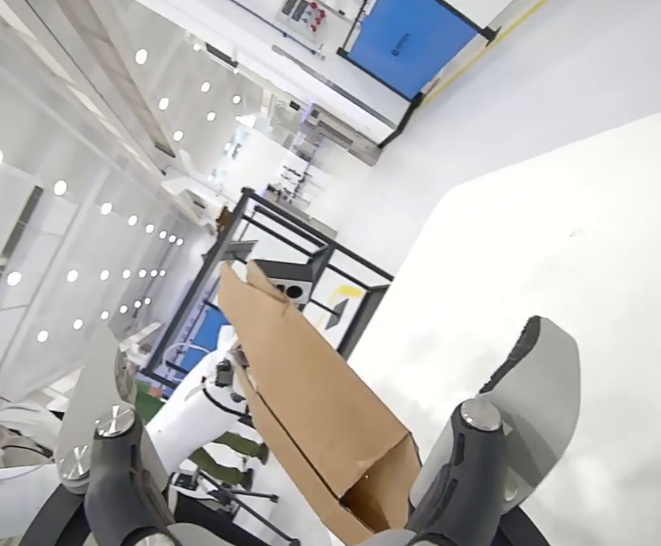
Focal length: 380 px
Prompt: farther from camera: point column 131, row 269 or point column 560, row 368? Return JSON.
Response: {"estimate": "point column 131, row 269"}

Prompt: farther from camera: point column 240, row 171 or point column 533, row 124? Return JSON.
Response: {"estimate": "point column 240, row 171"}

Prompt: farther from camera: point column 169, row 32 or point column 249, row 124? Return JSON.
Response: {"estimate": "point column 249, row 124"}

Prompt: Give me the direct distance from point column 249, row 124 to point column 533, row 124. Answer in meters. Roughly is fine. Return JSON.
Response: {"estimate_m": 4.2}

Prompt: Checking: how far is point column 350, row 135 from my camera right now? Answer in meters. Roughly is fine. Return JSON.
Response: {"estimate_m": 4.5}

Prompt: how far away is point column 240, row 171 from point column 169, row 32
Answer in meters. Roughly is fine. Return JSON.
Response: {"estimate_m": 1.8}

Prompt: Using depth, how far is point column 131, row 269 from point column 350, row 135? Answer in meters. Roughly is fine. Return JSON.
Response: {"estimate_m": 3.7}

